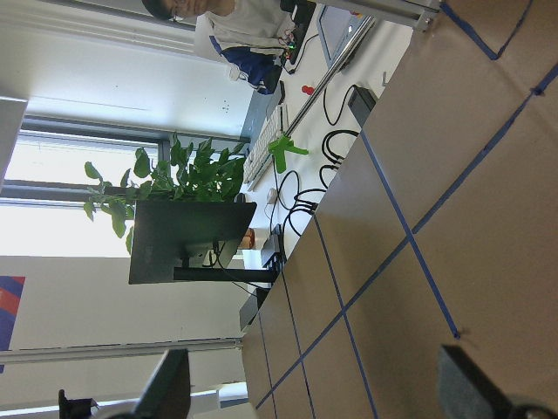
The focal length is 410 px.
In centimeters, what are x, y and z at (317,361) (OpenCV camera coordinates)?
(7.9, 32.4, 86.4)

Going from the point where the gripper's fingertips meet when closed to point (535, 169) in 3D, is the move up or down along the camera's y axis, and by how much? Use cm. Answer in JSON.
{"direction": "up", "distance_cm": 9.9}

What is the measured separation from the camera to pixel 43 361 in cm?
127.4

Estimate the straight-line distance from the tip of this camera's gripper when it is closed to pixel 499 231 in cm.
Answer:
37.9

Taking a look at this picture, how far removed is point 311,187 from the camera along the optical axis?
1109 millimetres

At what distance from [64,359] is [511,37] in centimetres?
142.8

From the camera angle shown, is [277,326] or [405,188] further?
[277,326]

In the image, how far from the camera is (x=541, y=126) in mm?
415

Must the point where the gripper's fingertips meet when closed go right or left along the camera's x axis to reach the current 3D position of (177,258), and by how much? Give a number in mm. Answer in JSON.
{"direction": "left", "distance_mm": 326}

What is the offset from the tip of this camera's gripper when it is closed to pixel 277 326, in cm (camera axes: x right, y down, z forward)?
(-2.0, 25.7, 93.7)

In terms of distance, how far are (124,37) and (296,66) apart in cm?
264.4

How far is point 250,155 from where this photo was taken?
1599 mm

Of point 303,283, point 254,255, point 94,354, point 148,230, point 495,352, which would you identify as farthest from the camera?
point 254,255

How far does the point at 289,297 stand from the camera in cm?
102.2

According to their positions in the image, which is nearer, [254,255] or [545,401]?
[545,401]

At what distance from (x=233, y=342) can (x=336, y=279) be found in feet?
2.51

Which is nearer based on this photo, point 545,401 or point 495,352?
point 545,401

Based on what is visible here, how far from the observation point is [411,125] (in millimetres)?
611

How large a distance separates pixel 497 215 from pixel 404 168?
0.608 feet

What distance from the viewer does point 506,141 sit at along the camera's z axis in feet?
1.49

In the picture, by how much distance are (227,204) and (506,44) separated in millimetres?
758

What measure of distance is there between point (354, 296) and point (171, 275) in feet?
2.47

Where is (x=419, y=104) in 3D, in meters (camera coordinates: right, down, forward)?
(0.203, -0.154, 0.594)

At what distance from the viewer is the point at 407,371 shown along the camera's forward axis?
0.59 metres

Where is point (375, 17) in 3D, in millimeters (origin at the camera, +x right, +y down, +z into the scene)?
(128, -260, 547)

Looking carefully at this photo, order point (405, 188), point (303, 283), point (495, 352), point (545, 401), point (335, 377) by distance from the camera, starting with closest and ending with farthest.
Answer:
point (545, 401) < point (495, 352) < point (405, 188) < point (335, 377) < point (303, 283)

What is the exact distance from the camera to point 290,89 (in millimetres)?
1290
